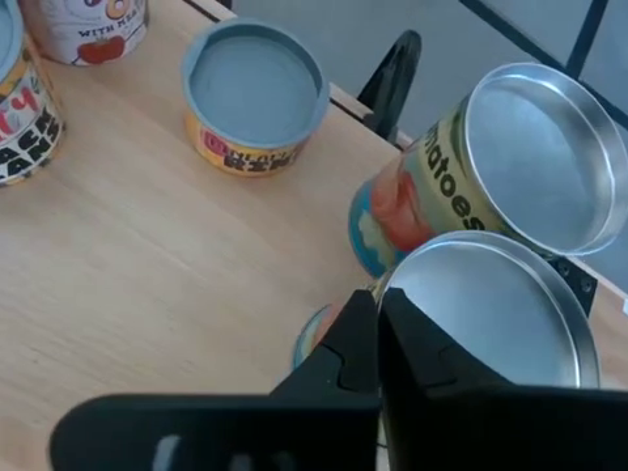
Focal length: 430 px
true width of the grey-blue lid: 6.3 centimetres
